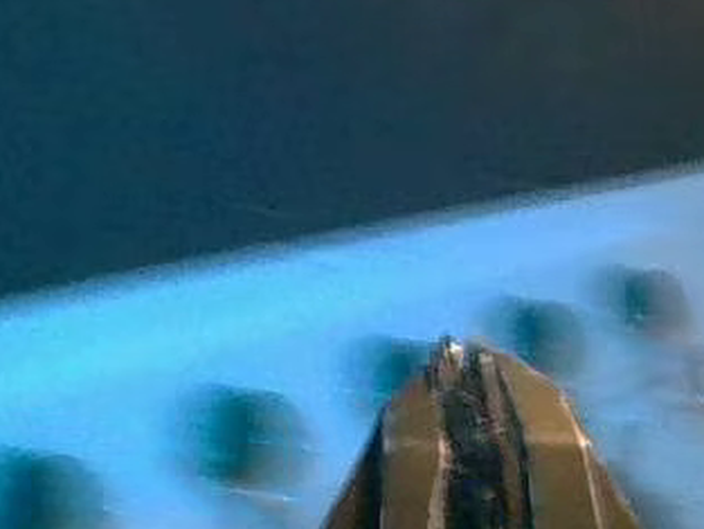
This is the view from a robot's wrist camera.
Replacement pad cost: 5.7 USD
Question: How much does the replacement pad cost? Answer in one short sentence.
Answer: The replacement pad costs 5.7 USD.

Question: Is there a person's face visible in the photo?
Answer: No, there is no face in the photo.

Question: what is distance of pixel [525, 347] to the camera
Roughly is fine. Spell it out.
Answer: Two hundred fifty-nine millimetres

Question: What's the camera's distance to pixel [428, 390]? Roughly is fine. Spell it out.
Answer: One hundred millimetres

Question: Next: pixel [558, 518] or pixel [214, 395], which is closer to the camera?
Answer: Pixel [558, 518]

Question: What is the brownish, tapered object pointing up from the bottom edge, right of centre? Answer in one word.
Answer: Gripper

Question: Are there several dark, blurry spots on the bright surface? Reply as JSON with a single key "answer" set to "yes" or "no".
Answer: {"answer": "yes"}

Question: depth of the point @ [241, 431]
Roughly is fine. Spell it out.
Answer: Two hundred four millimetres

